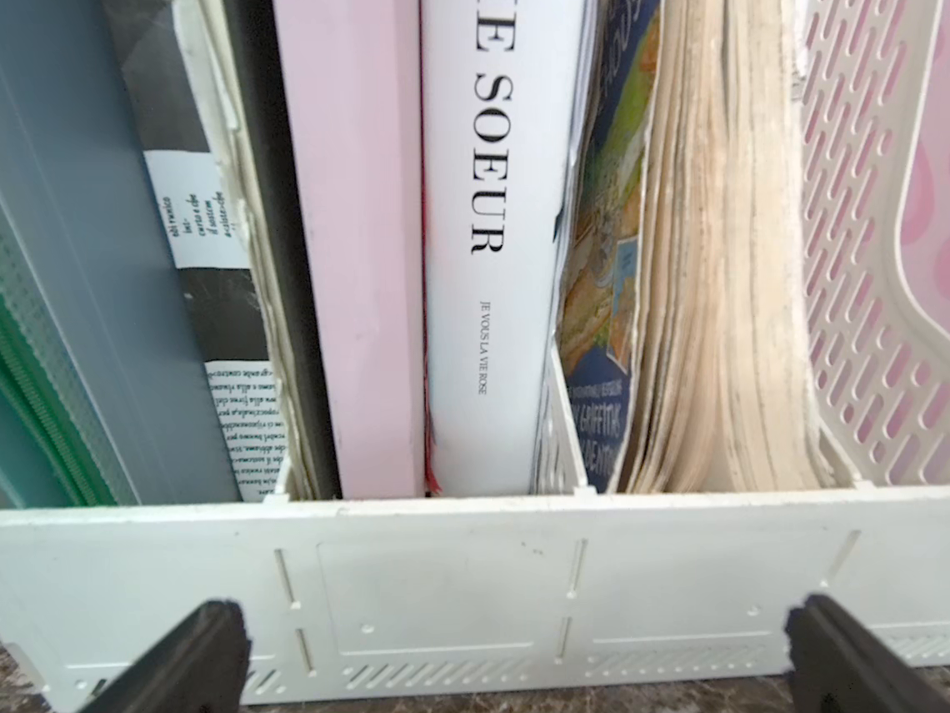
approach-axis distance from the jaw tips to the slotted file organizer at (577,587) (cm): 5.1
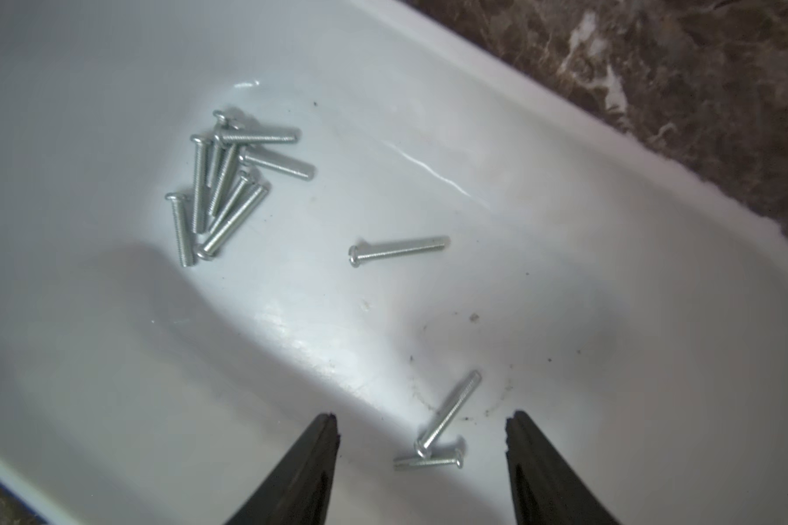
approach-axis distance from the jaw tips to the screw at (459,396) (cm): 3.4
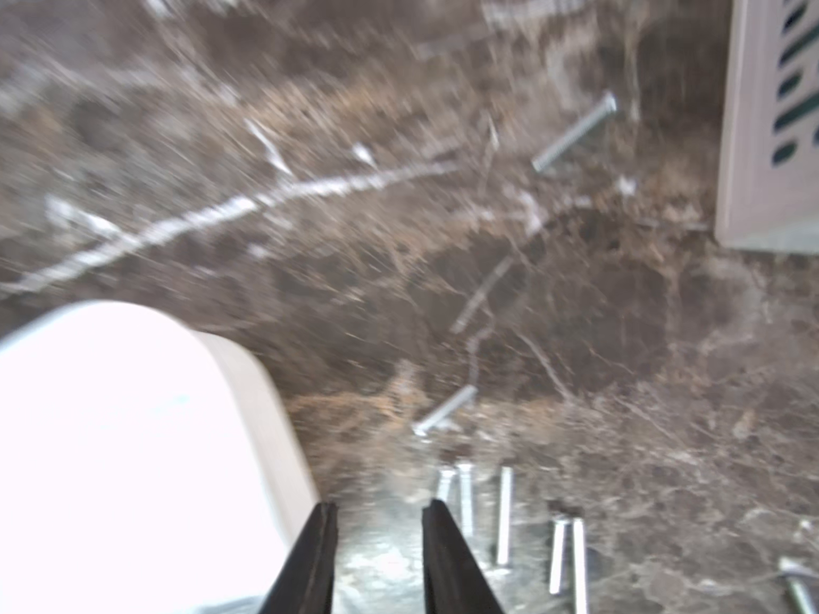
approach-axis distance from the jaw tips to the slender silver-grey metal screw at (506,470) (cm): 5.6
